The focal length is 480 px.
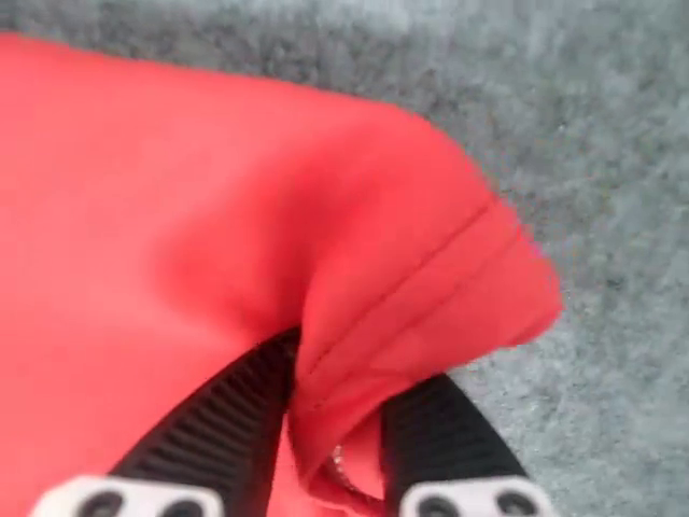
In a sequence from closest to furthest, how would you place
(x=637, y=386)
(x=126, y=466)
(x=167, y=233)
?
(x=126, y=466), (x=167, y=233), (x=637, y=386)

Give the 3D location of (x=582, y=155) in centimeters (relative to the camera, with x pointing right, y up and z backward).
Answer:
(4.5, 2.0, -9.6)

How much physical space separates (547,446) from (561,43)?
105 mm

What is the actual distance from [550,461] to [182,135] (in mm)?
129

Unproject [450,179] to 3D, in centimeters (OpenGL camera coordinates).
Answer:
(1.8, 1.5, -9.1)

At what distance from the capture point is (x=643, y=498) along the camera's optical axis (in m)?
0.147

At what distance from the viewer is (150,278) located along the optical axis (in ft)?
0.346

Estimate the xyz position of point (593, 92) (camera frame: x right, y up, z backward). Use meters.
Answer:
(0.044, 0.031, -0.090)

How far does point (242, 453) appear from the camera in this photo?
0.284 feet

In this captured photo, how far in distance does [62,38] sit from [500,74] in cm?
7.9

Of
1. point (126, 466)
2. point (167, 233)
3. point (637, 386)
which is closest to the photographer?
point (126, 466)

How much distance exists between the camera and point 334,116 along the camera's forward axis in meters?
0.088

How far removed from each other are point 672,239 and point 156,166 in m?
0.107

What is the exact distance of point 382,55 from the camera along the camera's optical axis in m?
0.087

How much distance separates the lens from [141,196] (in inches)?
3.77

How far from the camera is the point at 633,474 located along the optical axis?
14.1cm

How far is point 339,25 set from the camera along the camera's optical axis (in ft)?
0.279

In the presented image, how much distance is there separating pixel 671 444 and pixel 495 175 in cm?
9.8

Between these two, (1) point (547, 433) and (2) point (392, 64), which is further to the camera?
(1) point (547, 433)

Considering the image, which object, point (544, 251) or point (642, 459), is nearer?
point (544, 251)

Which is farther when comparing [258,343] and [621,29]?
[258,343]

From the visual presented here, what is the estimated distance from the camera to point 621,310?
0.371 feet

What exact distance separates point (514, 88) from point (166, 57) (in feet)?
0.207
